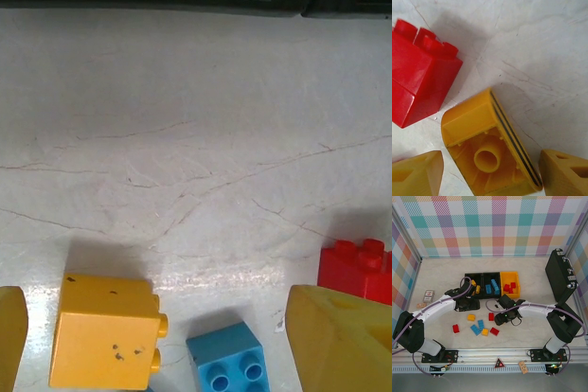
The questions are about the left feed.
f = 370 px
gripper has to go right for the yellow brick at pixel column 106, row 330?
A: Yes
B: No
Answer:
B: No
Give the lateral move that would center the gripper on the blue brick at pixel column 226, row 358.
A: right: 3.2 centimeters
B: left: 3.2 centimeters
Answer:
A: right: 3.2 centimeters
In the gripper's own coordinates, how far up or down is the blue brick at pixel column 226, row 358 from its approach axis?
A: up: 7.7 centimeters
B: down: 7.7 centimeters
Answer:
B: down: 7.7 centimeters
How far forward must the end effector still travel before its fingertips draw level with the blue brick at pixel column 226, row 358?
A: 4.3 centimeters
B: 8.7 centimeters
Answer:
A: 4.3 centimeters
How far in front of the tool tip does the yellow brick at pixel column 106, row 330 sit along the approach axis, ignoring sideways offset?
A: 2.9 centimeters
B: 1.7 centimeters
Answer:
A: 2.9 centimeters
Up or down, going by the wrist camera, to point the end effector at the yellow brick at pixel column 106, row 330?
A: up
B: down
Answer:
B: down
